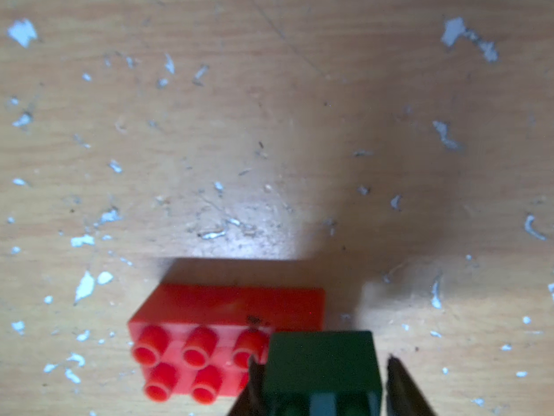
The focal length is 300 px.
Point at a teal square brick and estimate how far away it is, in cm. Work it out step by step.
Pixel: (323, 378)
Edges: (266, 403), (380, 403)
Apparent size = 380 - 266 = 114 px
True size: about 2.9 cm
Distance from the camera = focal length * true size / apparent size = 300 * 2.9 / 114 = 7.6 cm
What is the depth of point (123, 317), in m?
0.119
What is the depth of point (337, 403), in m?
0.075
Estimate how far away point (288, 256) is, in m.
0.105
